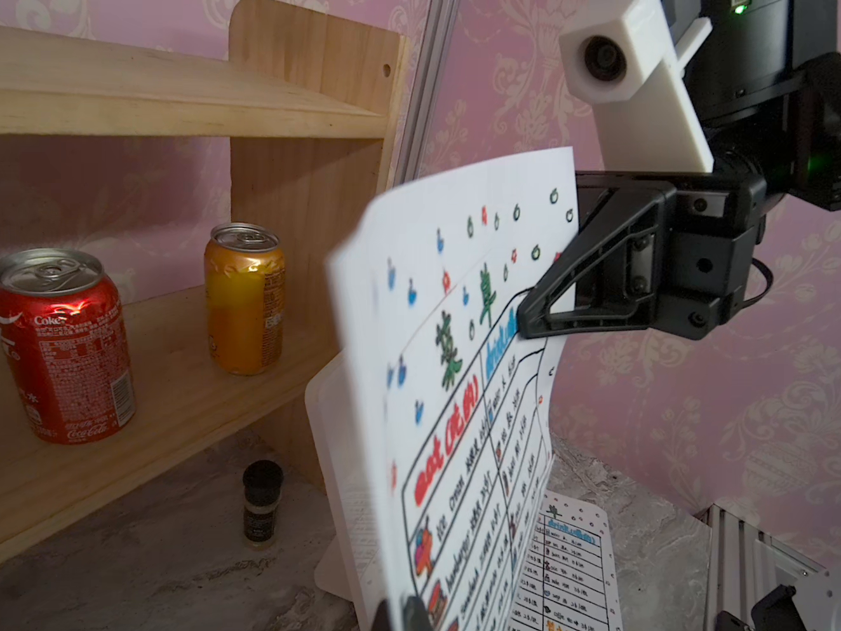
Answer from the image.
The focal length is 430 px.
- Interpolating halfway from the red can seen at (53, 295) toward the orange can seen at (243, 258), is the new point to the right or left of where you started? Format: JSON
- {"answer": "right"}
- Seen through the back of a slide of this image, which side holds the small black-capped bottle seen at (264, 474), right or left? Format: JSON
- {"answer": "right"}
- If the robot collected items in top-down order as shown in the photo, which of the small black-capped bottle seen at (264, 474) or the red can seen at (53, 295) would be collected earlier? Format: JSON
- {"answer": "the red can"}
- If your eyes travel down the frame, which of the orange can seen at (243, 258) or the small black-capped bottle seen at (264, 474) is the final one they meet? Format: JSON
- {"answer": "the small black-capped bottle"}
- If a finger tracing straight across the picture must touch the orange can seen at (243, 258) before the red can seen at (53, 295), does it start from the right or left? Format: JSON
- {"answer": "right"}
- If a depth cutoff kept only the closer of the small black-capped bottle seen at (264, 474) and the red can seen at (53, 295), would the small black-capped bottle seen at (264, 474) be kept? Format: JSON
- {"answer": "no"}
